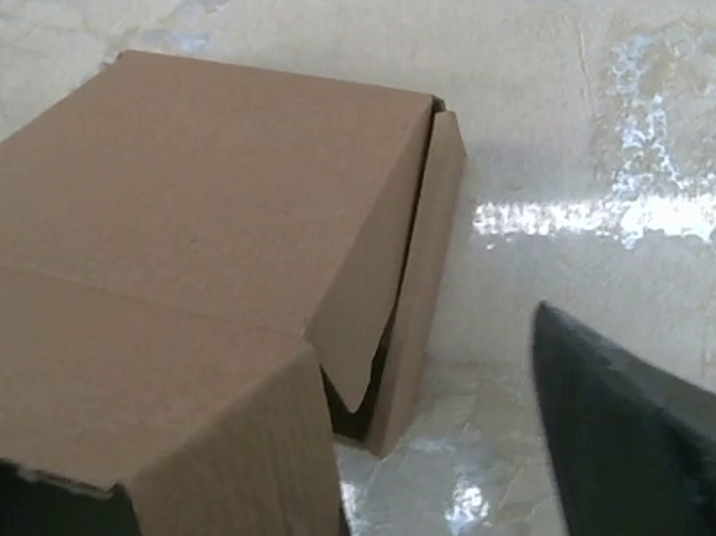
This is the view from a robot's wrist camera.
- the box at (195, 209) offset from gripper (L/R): Left: 1.5 in.
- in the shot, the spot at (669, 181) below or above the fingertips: Above.
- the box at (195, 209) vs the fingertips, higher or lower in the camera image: Higher.
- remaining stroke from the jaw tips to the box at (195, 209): 1.0 in.
